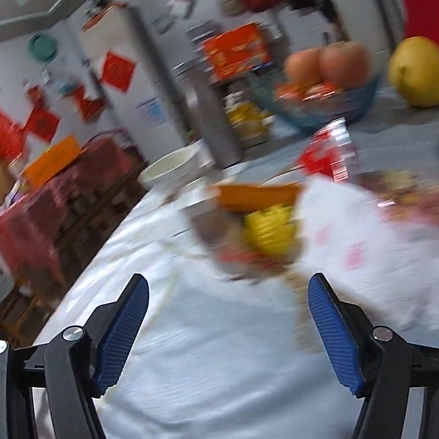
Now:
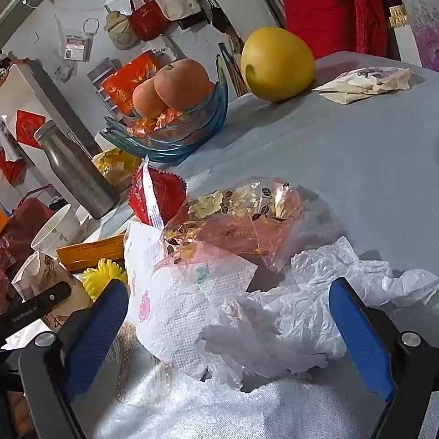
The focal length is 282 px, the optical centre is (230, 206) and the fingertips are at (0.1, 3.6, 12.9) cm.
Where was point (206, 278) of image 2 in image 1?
[419, 239]
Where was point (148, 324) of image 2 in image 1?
[360, 273]
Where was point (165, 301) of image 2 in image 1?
[382, 254]
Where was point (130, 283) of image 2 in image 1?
[315, 233]
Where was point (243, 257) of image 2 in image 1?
out of view
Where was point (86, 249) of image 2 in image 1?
[254, 192]
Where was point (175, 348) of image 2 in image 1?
[389, 296]
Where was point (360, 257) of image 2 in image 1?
out of view
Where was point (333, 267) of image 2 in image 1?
out of view
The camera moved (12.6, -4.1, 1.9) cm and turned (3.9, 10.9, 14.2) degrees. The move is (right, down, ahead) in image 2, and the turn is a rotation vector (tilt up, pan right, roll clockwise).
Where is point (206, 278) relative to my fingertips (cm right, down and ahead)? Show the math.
Same point in image 1: (419, 239)
Lens distortion: too large to triangulate
Depth by eye ~ 17.7 cm
Right of the camera = (x - centre x) * depth / focal length = (206 - 230) * 17.7 / 282 = -1.5 cm
Down from the camera = (y - centre y) * depth / focal length = (278 - 206) * 17.7 / 282 = 4.5 cm
From the fingertips = (right, down, depth) - fingertips = (-1.5, 4.5, 17.7) - (0.1, 3.6, 12.9) = (-1.6, 0.9, 4.8) cm
Between the fingers? no
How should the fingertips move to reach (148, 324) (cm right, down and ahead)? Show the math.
Same point in image 1: (360, 273)
Lens distortion: too large to triangulate
Depth by eye ~ 17.6 cm
Right of the camera ~ -5.7 cm
Down from the camera ~ 8.1 cm
From the fingertips = (right, down, depth) - fingertips = (-5.7, 8.1, 17.6) - (0.1, 3.6, 12.9) = (-5.8, 4.5, 4.7) cm
Between the fingers? no
